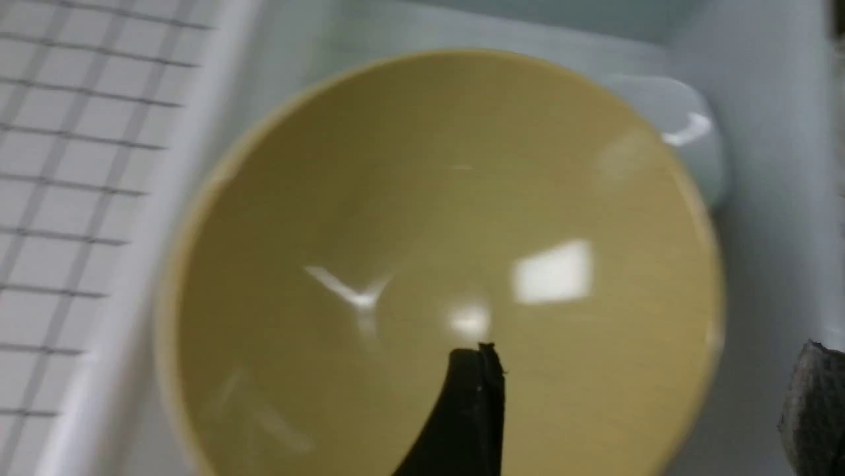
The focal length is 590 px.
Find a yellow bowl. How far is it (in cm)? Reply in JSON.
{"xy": [423, 265], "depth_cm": 33.8}
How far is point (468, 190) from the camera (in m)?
0.33
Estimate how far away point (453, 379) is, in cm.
10.2
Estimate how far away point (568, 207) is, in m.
0.31
